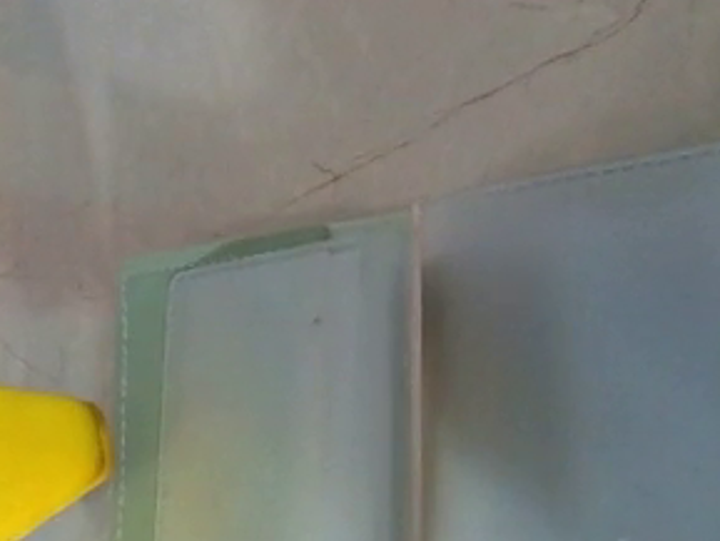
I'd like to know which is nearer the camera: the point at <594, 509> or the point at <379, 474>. point at <594, 509>
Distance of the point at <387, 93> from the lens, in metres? 0.158
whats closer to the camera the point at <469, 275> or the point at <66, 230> point at <469, 275>
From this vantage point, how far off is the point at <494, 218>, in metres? 0.133
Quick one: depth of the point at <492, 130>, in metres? 0.140
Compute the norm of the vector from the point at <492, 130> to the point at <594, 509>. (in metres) 0.056
